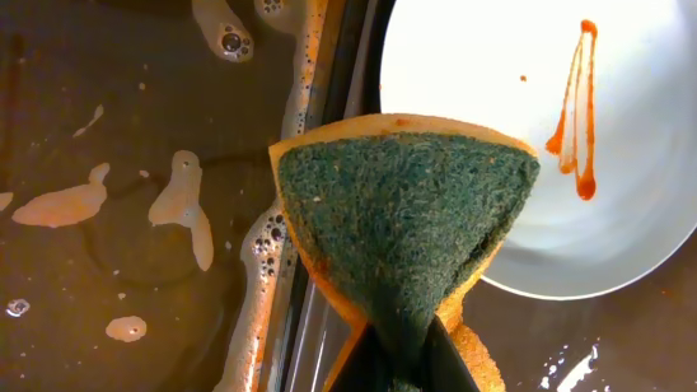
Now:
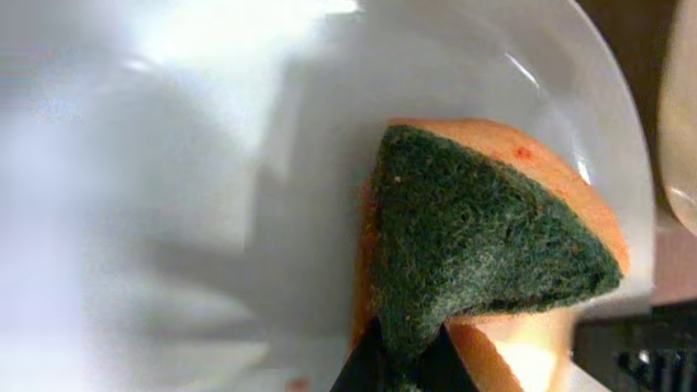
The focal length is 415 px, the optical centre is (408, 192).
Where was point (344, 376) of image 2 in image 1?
on the gripper
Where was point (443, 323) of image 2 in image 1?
on the gripper
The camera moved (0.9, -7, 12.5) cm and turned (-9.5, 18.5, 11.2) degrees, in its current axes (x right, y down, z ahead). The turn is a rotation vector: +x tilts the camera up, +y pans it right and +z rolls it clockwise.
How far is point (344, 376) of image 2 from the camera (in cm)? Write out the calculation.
Same point in image 1: it moves with the camera, so can't triangulate
Estimated depth: about 6.8 cm
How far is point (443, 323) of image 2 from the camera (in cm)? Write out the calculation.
Same point in image 1: it moves with the camera, so can't triangulate
Estimated depth: about 8.5 cm
